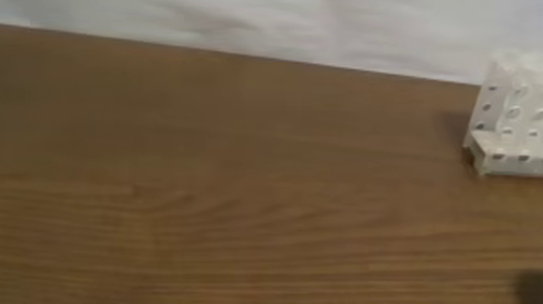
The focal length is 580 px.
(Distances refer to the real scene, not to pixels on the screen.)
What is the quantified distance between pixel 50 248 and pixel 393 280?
213mm

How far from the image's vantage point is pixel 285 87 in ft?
1.897

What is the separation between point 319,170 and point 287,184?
35 millimetres

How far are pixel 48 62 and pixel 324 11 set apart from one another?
0.925 feet

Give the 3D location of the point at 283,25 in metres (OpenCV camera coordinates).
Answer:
(0.014, -0.136, 0.616)

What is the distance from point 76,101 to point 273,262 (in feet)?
0.827

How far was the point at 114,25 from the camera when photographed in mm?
631

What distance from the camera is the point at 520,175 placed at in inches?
18.93

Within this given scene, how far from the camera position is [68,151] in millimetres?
446

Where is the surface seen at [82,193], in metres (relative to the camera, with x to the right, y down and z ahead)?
(-0.130, 0.029, 0.403)

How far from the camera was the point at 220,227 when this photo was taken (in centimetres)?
38.7

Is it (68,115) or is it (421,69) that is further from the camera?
(421,69)

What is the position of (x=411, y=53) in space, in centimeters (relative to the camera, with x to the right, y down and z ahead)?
(15.4, -10.8, 62.2)

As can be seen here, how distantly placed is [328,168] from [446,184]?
3.82 inches

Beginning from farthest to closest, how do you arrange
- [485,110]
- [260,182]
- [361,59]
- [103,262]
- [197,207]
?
[361,59] → [485,110] → [260,182] → [197,207] → [103,262]

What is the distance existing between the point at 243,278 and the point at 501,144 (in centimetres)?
25.3

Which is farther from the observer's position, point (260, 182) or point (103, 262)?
point (260, 182)

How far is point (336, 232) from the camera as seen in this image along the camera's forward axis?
0.395 metres

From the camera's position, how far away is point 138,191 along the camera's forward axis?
0.411 meters

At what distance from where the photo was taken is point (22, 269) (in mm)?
338

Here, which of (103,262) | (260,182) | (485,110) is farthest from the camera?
(485,110)

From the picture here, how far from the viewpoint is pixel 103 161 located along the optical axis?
0.437m

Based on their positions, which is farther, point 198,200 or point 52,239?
point 198,200
